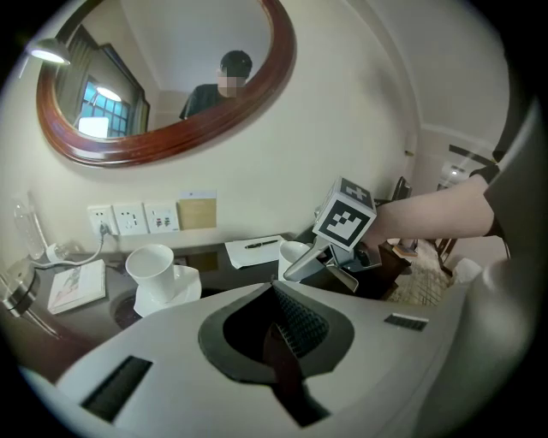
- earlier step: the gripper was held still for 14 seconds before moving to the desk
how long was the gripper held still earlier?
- 14 seconds
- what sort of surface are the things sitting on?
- a dark desk or tabletop
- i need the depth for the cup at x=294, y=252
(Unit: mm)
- around 303 millimeters
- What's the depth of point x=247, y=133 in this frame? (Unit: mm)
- around 316 millimeters
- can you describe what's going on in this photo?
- it's a fisheye view of a dark desk against a pale wall, with a white cup, some paper with a pen on it and wall sockets behind. a person's arm reaches in from the right beside a cube with black and white marker patterns. a wooden-framed mirror above shows someone with dark hair.
